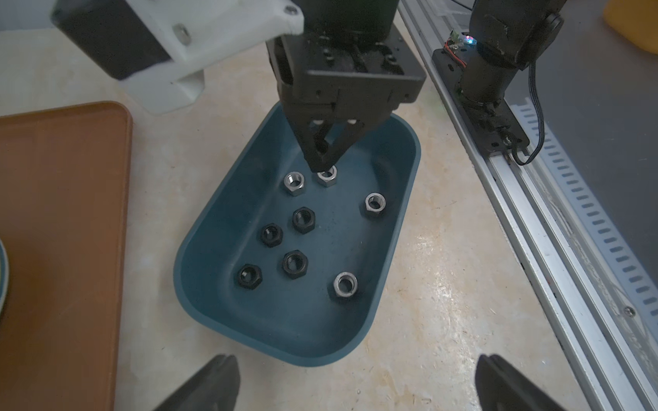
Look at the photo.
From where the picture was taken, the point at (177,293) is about 19.9 centimetres away.
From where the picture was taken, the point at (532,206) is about 29.7 centimetres away.
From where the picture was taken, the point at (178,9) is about 11.6 centimetres away.
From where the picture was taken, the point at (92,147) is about 33.5 centimetres away.
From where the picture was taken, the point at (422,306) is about 24.9 centimetres away.
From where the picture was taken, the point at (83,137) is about 34.2 centimetres away.
